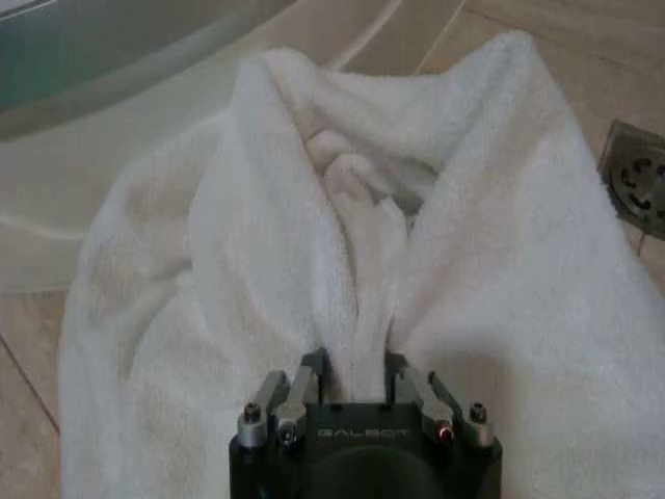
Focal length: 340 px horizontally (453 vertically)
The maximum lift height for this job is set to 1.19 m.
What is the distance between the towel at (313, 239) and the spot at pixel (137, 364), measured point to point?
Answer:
I'd say 149 mm.
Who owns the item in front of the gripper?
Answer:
Can't tell from the photo.
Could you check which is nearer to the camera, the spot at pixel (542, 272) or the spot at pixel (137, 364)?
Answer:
The spot at pixel (542, 272) is closer to the camera.
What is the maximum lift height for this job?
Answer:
1.19 m
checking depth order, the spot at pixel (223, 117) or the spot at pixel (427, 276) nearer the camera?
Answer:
The spot at pixel (427, 276).
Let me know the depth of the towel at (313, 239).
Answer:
Maybe 221 mm.
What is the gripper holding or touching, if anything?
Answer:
A fold of white towel.
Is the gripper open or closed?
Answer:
The gripper's jaws are partly open, with a gap between them.
